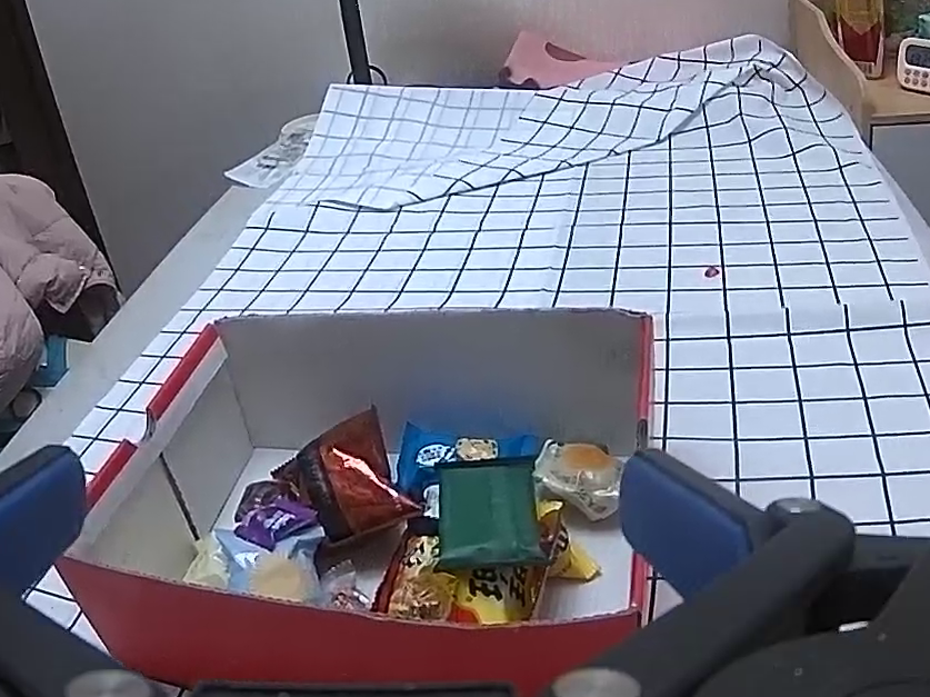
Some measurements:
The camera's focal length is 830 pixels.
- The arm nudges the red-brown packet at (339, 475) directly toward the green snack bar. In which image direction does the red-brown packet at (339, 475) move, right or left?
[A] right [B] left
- [A] right
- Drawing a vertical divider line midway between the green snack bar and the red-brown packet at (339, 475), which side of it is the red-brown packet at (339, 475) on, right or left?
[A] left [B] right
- [A] left
